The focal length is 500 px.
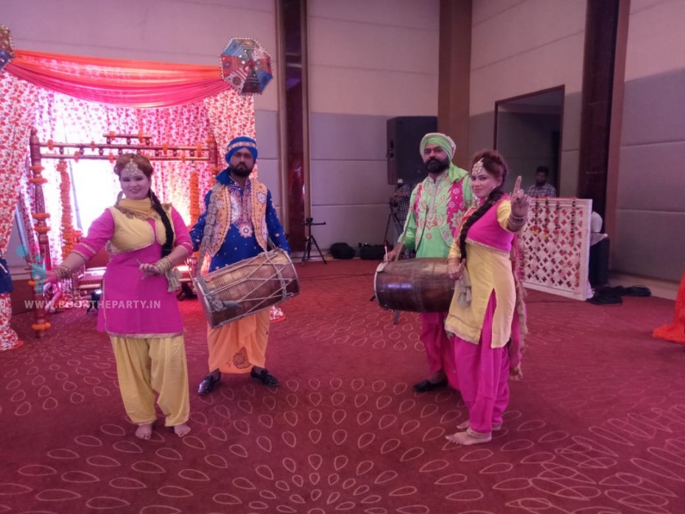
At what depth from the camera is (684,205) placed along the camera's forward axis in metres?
5.11

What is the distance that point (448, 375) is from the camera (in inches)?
110

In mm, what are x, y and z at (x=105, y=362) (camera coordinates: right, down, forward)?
(-1648, 736, 3469)

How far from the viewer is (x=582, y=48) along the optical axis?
6027 mm

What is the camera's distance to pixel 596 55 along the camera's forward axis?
5.75 metres

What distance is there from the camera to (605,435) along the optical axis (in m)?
2.38

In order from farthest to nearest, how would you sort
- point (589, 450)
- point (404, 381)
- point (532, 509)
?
point (404, 381) → point (589, 450) → point (532, 509)

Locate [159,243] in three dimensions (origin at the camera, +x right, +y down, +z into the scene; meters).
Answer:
(-0.86, -0.06, 2.33)

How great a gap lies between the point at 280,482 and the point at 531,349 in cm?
227

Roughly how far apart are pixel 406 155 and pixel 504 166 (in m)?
5.44

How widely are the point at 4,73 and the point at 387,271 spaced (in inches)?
132

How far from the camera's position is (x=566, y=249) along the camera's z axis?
5305 millimetres

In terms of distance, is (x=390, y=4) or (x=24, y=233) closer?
(x=24, y=233)

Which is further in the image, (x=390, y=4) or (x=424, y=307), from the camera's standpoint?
(x=390, y=4)

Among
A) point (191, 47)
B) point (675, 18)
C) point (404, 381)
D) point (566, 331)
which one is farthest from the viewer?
point (191, 47)

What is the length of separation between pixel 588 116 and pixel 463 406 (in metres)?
4.64

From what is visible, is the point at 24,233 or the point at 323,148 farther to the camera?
the point at 323,148

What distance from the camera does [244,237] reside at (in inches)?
113

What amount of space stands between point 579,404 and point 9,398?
321 cm

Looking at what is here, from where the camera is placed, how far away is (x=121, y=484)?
6.66 ft

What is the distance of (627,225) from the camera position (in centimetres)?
571

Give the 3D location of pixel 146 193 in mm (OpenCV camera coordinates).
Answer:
(-915, -298, 2332)

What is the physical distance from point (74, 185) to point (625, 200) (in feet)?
20.2
